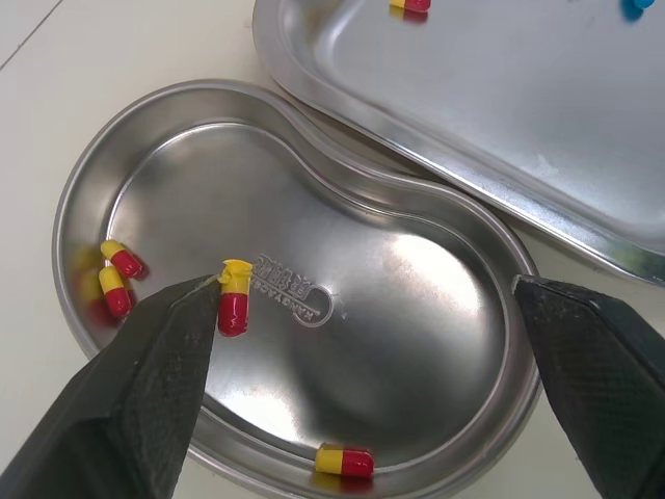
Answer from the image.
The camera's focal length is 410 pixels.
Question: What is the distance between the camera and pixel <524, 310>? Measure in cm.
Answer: 9.8 cm

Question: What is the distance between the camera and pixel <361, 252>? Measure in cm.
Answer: 15.9 cm

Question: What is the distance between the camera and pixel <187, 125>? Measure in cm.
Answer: 16.6 cm

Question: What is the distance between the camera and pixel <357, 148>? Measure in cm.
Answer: 14.7 cm

